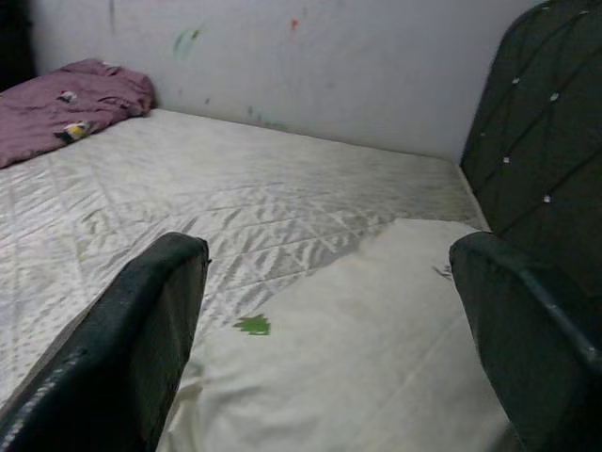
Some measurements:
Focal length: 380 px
Q1. Report the depth value at the point at 282,205.
A1. Approximately 96.5 centimetres

Q2. I want to know how far the point at 398,191 is from the camera.
A2. Approximately 112.2 centimetres

Q3. From this vantage point, how far off is the point at 290,21?
A3. Approximately 133.6 centimetres

Q4. Compared with the point at 81,104, is the point at 298,344 closer to the camera? Answer yes or no.
A4. Yes

